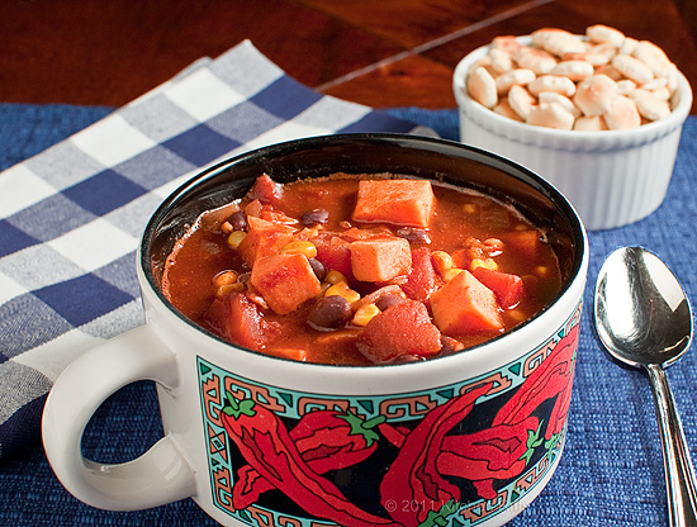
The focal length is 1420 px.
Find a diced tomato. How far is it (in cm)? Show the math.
Location: (399, 333)
Edge pixels: (356, 343), (435, 326)
Size in pixels = √((435 - 356)² + (343 - 326)²) = 81 px
Actual size ≈ 2.1 cm
Distance from the camera = focal length × actual size / size in pixels = 1420 × 2.1 / 81 = 36.8 cm
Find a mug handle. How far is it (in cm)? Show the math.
Location: (85, 400)
Edge pixels: (103, 345), (124, 509)
Size in pixels = √((124 - 103)² + (509 - 345)²) = 165 px
Actual size ≈ 4.2 cm
Distance from the camera = focal length × actual size / size in pixels = 1420 × 4.2 / 165 = 36.1 cm
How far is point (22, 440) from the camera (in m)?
0.419
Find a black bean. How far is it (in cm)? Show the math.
Location: (330, 313)
Edge pixels: (307, 321), (350, 304)
Size in pixels = √((350 - 307)² + (321 - 304)²) = 46 px
Actual size ≈ 1.3 cm
Distance from the camera = focal length × actual size / size in pixels = 1420 × 1.3 / 46 = 40.1 cm
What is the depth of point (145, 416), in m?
0.437
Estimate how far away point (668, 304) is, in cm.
45.7
